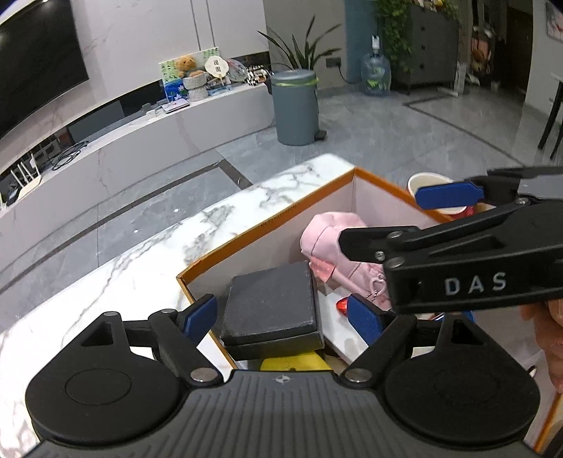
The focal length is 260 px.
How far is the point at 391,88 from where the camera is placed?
2.069 meters

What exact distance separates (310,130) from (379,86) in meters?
1.113

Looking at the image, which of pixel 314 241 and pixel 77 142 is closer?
pixel 314 241

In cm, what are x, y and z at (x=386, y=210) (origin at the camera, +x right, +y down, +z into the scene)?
(11.1, -2.8, 26.6)

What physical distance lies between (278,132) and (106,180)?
1000 mm

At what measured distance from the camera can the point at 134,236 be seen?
39.31 inches

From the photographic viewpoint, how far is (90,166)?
3.569 feet

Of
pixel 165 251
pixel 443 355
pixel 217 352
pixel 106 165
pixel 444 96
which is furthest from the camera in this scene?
pixel 444 96

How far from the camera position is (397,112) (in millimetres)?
1669

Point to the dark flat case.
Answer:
[271,299]

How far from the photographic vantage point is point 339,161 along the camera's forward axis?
0.487 m

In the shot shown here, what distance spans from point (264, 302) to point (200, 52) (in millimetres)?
1630

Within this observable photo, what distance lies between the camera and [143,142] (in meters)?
1.203

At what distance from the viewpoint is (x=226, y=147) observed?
145.5 centimetres

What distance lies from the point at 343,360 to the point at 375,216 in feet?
0.538

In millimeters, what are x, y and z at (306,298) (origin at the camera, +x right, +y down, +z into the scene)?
(17, 44, 183)

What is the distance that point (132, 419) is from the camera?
0.132ft

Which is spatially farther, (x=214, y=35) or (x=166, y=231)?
(x=214, y=35)
